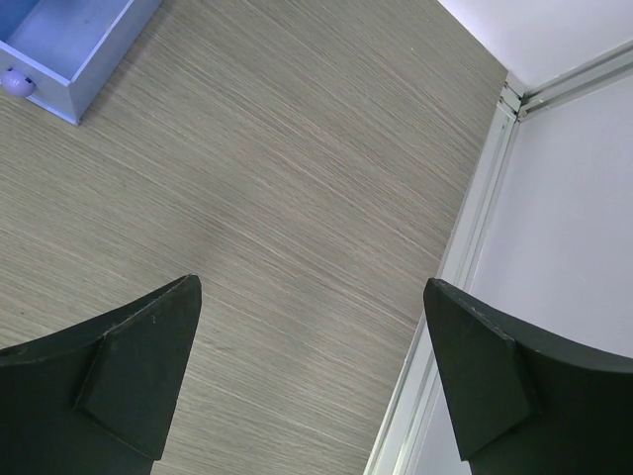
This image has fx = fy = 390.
Checking: how far is the metal rail @ (x=465, y=247) from my camera right now?
516 millimetres
Please compute the straight-line distance between the purple-blue tray @ (x=59, y=40) and the metal rail @ (x=465, y=247).
490 millimetres
I'd like the distance from the camera to the purple-blue tray @ (x=59, y=40).
317 millimetres
At what distance from the camera does the spot at (x=317, y=202) appear?
407 millimetres
